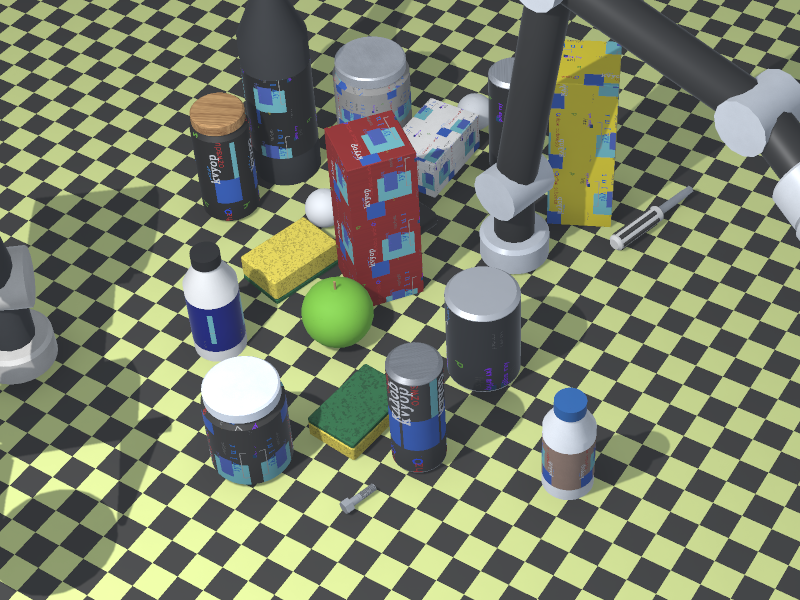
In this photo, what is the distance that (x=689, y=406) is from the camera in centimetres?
164.6

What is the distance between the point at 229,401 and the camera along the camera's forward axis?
1.54 metres

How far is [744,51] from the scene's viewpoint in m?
2.03

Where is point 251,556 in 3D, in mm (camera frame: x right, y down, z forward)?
(-137, 236, 1547)

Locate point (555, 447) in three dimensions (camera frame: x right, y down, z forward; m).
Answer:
(0.141, 0.134, 1.525)

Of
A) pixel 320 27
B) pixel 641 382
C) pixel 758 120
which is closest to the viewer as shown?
pixel 758 120

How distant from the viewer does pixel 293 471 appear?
1614mm

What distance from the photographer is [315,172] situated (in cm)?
190.9

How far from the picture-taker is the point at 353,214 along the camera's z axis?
5.446 feet

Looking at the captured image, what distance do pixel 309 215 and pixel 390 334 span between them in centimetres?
18.2

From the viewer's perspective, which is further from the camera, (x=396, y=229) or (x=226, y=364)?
(x=396, y=229)

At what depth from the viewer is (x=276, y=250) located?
1779mm

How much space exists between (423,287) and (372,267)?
7.4 cm

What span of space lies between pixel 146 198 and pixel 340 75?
0.852 ft

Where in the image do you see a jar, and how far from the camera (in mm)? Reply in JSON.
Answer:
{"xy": [246, 420], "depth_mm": 1536}

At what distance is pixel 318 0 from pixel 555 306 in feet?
2.01

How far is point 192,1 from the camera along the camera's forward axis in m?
2.15

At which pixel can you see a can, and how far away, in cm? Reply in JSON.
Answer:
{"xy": [483, 328], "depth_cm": 160.0}

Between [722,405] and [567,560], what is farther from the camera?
[722,405]
